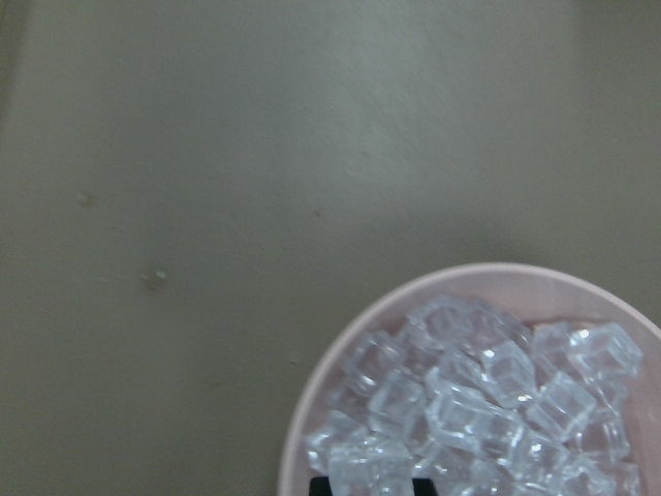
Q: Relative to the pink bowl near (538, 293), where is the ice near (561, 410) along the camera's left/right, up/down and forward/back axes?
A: 13 millimetres to the right, 59 millimetres down and 5 millimetres forward
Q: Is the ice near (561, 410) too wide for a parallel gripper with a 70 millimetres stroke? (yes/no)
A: No
